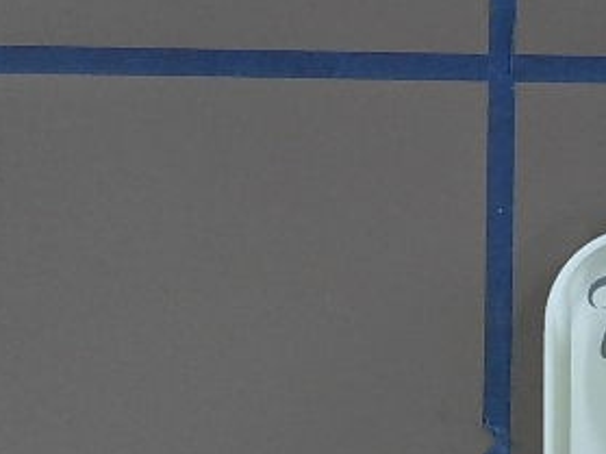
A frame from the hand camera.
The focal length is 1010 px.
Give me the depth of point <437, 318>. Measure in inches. 14.4
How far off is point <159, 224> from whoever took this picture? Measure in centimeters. 37.4
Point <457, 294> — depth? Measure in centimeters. 36.4
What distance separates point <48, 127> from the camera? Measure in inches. 14.8
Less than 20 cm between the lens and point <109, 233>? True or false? false
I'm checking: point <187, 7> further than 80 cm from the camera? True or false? false
